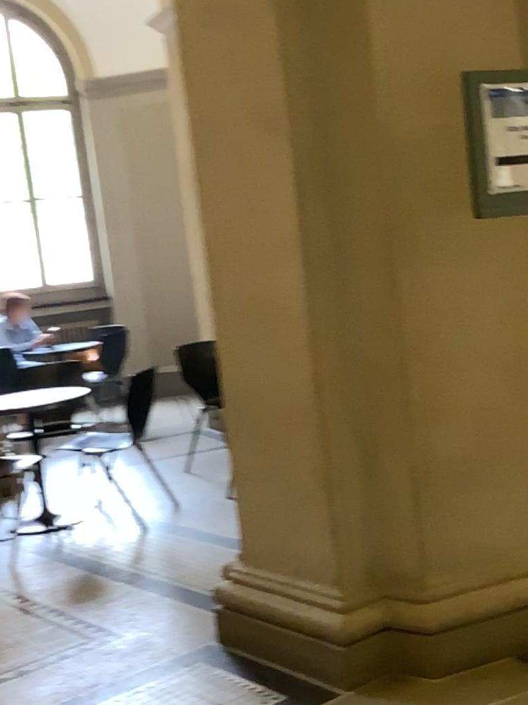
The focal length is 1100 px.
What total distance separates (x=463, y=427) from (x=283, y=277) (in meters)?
0.77

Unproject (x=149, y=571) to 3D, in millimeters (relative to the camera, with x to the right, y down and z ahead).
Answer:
(-508, 972, 4887)

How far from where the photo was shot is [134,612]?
4.42m

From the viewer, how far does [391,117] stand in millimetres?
3414

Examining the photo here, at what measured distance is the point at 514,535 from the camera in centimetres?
367

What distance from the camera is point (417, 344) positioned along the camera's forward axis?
3509mm

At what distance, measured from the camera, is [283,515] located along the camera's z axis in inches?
145

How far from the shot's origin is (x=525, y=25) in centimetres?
372

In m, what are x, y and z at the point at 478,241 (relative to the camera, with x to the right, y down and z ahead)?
(0.70, -0.36, 3.58)

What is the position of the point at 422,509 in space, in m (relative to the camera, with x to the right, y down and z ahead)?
(0.51, 0.51, 3.55)

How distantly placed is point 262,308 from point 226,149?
538 millimetres

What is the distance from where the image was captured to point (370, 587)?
11.9 ft

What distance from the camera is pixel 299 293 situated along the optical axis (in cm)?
345

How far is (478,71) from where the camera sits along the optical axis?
3.52 m
